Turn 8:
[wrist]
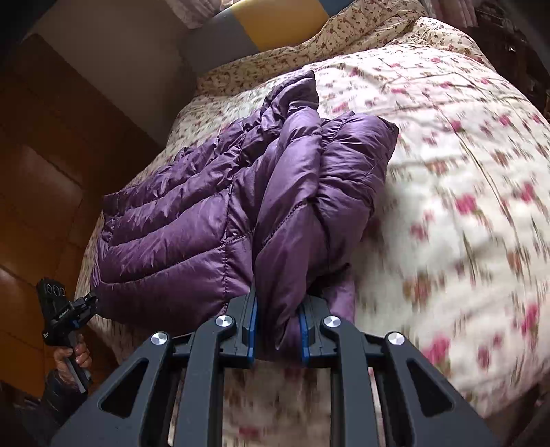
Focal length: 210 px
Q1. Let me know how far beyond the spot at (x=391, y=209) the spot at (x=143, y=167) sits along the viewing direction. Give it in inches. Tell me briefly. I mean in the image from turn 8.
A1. Looks like 56.3 inches.

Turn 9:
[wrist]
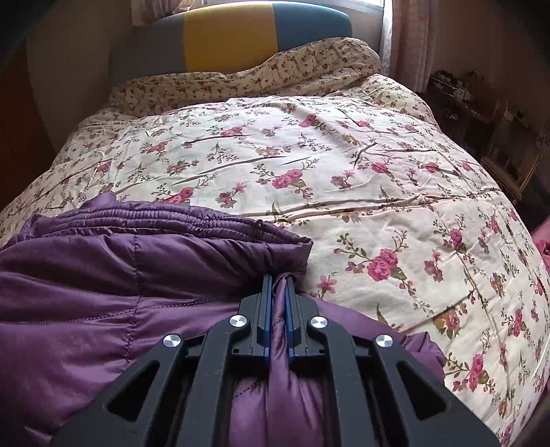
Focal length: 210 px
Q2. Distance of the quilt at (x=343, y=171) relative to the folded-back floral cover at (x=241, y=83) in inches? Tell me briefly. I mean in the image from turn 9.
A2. Best guess: 29.2 inches.

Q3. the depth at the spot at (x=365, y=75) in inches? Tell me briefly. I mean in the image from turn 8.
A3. Roughly 11.4 inches from the viewpoint.

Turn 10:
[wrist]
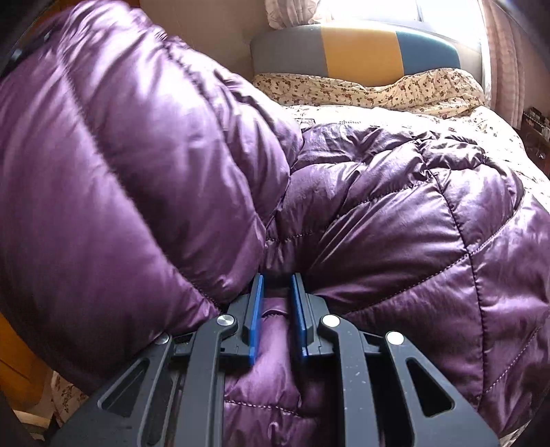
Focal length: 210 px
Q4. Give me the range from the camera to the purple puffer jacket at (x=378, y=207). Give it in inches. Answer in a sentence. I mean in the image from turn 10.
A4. It's about 4.4 inches away.

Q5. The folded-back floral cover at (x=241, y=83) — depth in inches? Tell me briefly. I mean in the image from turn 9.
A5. Depth: 27.1 inches.

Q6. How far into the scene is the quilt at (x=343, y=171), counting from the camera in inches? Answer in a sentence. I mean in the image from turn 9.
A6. It's roughly 7.9 inches from the lens.

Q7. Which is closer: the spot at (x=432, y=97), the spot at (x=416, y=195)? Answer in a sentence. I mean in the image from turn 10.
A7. The spot at (x=416, y=195) sits closer.

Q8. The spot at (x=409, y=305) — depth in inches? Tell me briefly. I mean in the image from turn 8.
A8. Around 5.0 inches.

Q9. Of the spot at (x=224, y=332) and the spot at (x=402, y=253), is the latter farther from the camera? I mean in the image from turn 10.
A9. Yep

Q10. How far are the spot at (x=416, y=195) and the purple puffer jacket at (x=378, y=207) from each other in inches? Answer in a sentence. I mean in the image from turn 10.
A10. I'd say 1.0 inches.

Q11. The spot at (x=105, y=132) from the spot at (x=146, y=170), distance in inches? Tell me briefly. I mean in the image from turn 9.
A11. ~21.9 inches

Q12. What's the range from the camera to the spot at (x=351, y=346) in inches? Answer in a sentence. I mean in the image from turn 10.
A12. That's 2.4 inches.

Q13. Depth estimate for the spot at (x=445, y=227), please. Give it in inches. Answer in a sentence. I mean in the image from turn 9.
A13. The spot at (x=445, y=227) sits about 6.1 inches away.

